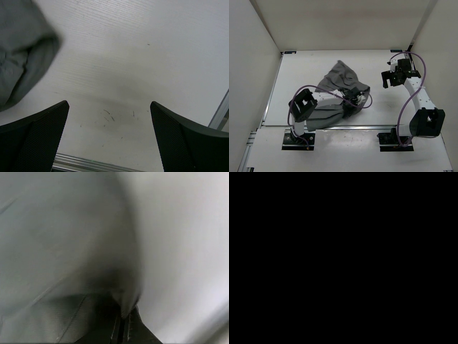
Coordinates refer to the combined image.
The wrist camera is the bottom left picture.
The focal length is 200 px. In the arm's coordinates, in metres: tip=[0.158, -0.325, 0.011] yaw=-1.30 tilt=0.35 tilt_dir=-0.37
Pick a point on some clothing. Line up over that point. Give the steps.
Clothing: at (49, 239)
Spot straight below the gripper: (125, 309)
Offset right in the picture ≈ -0.041 m
Offset up in the picture ≈ 0.058 m
Picture right, in the arm's axes = (cos(yaw), sin(yaw)) = (cos(-1.30), sin(-1.30)) = (0.267, -0.964)
Picture up, in the arm's axes = (-sin(yaw), cos(yaw)) = (0.964, 0.267)
Move = offset right * picture right + offset up * picture up = -0.041 * (0.267, -0.964) + 0.058 * (0.964, 0.267) = (0.045, 0.055) m
Goal = tip + move = (0.158, -0.325) + (0.045, 0.055) = (0.203, -0.270) m
Length of the move = sqrt(0.045^2 + 0.055^2) = 0.071 m
Lined up to begin with (within 0.02 m)? 0.071 >= 0.02, so no
